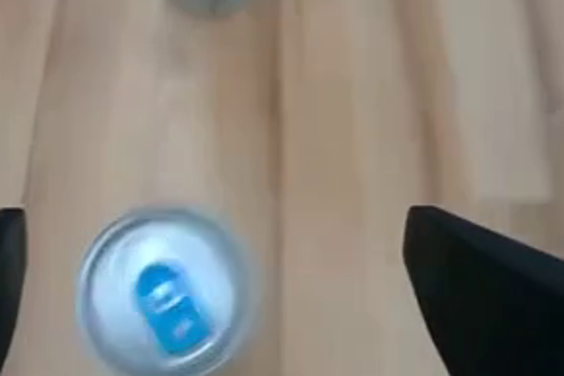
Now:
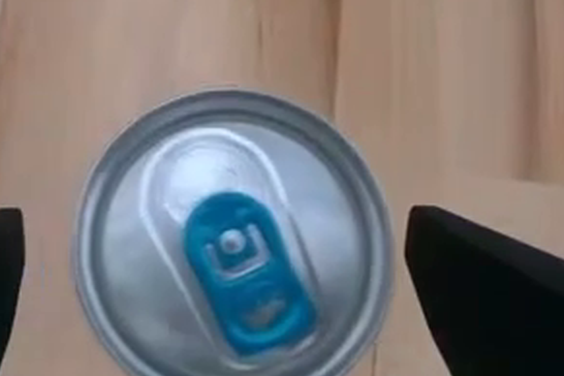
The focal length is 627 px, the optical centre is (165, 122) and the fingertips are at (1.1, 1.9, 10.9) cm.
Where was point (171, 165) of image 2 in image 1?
[129, 250]
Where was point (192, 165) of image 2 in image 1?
[142, 247]
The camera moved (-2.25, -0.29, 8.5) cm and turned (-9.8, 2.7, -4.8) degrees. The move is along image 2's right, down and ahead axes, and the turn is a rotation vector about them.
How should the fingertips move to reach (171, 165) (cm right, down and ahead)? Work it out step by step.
In image 1: (129, 250)
Lens distortion: small
With the camera's turn undone = (129, 250) rotated by (9.8, -2.7, 4.8) degrees = (94, 137)
Parallax in x = 94 - 171 = -77 px
Pixels from centre = 94 - 165 = -71 px
Depth = (focal length × move right - pixels from centre × move ahead) / parallax = (627 × (-2.25) - (-71) × 8.5) / (-77) = (-1410.75 - (-603.5)) / (-77) = -807.25 / (-77) = 10.5 cm
Right of the camera = (x - centre x) × depth / focal length = (171 - 165) × 10.5 / 627 = 0.1 cm
Down from the camera = (y - centre y) × depth / focal length = (165 - 122) × 10.5 / 627 = 0.7 cm
From the fingertips = (right, down, depth) - fingertips = (0.1, 0.7, 10.5) - (1.1, 1.9, 10.9) = (-1.0, -1.2, -0.4) cm
Would closing now pinch that exact spot? maybe
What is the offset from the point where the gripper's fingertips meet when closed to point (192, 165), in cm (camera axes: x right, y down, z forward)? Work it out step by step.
In image 1: (142, 247)
Lens distortion: small
With the camera's turn undone = (142, 247) rotated by (9.8, -2.7, 4.8) degrees = (107, 135)
Parallax in x = 107 - 192 = -85 px
Pixels from centre = 107 - 165 = -58 px
Depth = (focal length × move right - pixels from centre × move ahead) / parallax = (627 × (-2.25) - (-58) × 8.5) / (-85) = (-1410.75 - (-493)) / (-85) = -917.75 / (-85) = 10.8 cm
Right of the camera = (x - centre x) × depth / focal length = (192 - 165) × 10.8 / 627 = 0.5 cm
Down from the camera = (y - centre y) × depth / focal length = (165 - 122) × 10.8 / 627 = 0.7 cm
From the fingertips = (right, down, depth) - fingertips = (0.5, 0.7, 10.8) - (1.1, 1.9, 10.9) = (-0.6, -1.2, -0.1) cm
Would closing now pinch that exact spot? maybe
